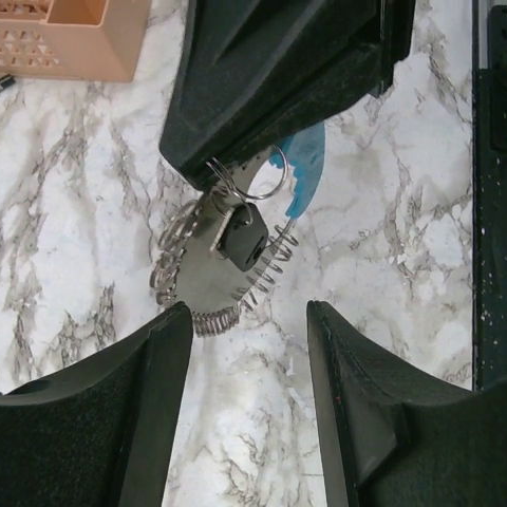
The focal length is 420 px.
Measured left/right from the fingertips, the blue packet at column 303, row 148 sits 0.9 in to the right.
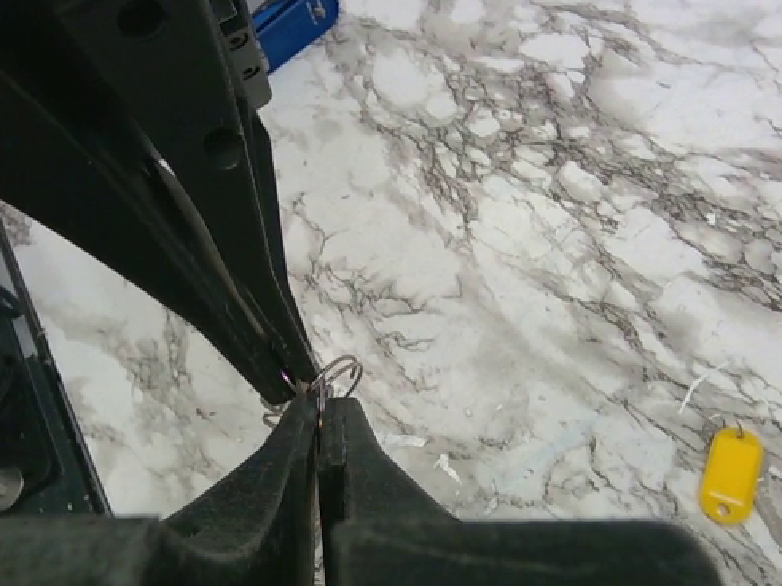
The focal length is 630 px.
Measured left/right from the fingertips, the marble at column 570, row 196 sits 6.1 in to the right.
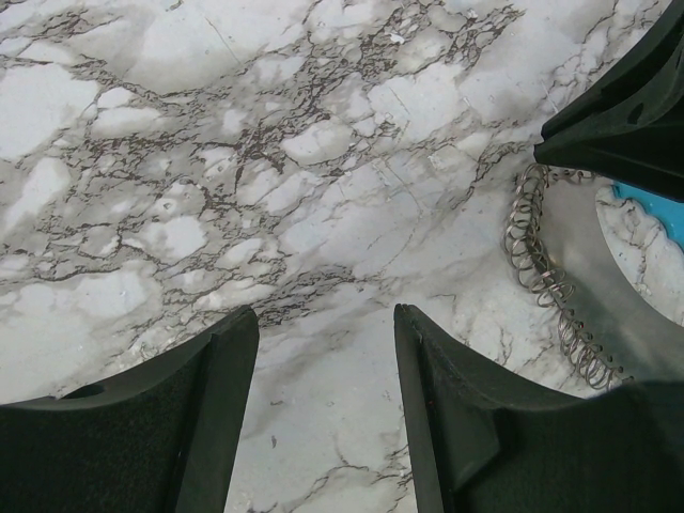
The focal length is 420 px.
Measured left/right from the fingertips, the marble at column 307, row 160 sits 0.5 in to the left.
